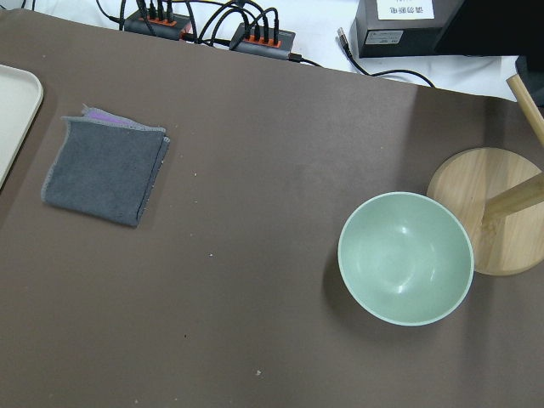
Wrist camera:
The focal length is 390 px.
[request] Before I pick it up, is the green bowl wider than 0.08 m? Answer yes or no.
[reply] yes
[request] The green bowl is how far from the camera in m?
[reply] Close to 0.44 m.
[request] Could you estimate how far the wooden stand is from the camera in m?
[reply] Depth: 0.45 m.
